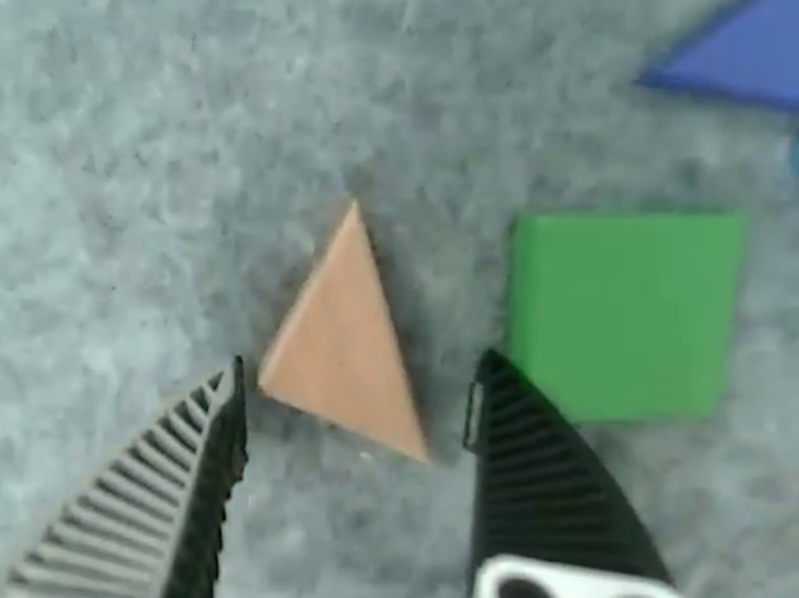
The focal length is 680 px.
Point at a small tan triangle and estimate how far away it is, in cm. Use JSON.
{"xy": [341, 344], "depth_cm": 11.0}
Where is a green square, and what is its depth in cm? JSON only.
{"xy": [623, 314], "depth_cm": 11.2}
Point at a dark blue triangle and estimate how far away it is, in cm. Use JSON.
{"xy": [740, 48], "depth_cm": 10.3}
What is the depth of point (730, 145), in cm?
11.6
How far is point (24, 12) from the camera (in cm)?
10.4
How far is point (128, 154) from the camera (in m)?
0.110
